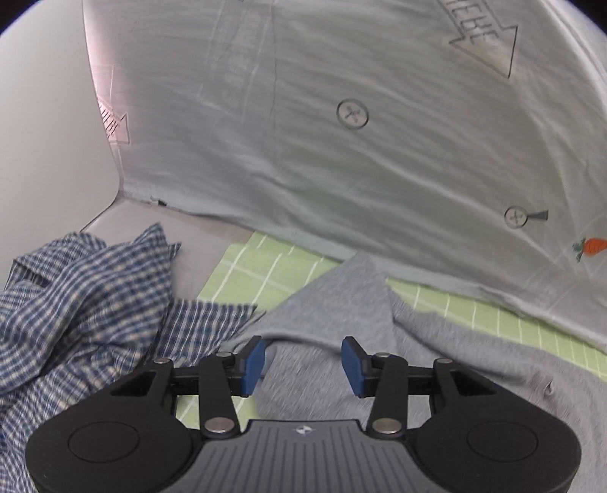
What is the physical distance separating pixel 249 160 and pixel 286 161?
5.4 cm

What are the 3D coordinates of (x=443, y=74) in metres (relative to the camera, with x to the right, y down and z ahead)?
(0.114, -0.164, 0.166)

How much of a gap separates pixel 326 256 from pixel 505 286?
0.725 ft

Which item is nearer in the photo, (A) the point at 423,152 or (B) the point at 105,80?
(A) the point at 423,152

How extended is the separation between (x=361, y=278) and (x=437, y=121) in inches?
7.22

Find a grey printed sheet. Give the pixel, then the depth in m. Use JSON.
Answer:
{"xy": [340, 151], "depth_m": 0.264}

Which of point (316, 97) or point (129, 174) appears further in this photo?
point (129, 174)

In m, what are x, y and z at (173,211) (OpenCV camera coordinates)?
(-0.200, -0.100, 0.399)

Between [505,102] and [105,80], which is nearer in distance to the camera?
[505,102]

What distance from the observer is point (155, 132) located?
36.1 centimetres

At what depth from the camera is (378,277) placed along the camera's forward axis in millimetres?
312

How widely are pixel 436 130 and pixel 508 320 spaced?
245mm

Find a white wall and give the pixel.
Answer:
(37, 133)

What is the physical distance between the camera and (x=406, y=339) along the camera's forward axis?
0.276m

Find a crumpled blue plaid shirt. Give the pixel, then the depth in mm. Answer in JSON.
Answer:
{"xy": [74, 294], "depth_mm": 183}

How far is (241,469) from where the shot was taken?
4.5 centimetres

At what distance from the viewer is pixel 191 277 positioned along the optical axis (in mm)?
315

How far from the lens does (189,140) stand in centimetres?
34.8

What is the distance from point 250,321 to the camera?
10.92 inches

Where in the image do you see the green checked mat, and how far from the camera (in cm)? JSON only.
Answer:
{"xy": [266, 257], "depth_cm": 33.3}

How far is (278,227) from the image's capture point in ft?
1.185
